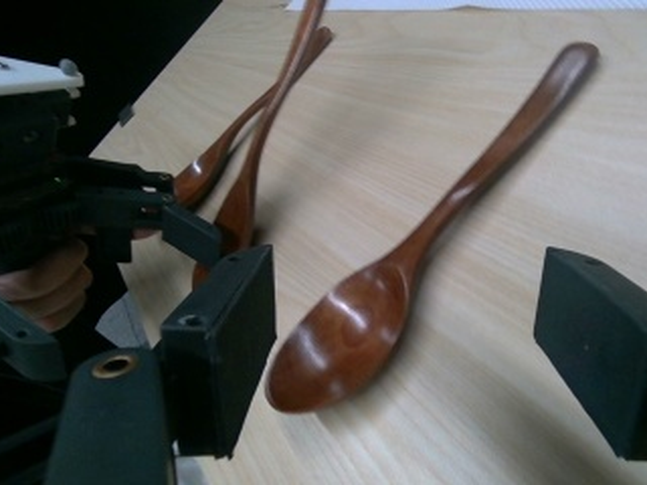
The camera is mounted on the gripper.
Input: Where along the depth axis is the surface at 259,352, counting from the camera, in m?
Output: 0.092m
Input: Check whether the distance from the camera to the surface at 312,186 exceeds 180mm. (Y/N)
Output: Y
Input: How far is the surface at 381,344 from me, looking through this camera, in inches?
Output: 5.9in
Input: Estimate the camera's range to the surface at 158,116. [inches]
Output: 18.6in
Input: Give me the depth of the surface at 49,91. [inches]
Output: 8.6in
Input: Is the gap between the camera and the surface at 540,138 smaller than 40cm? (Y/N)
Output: Y
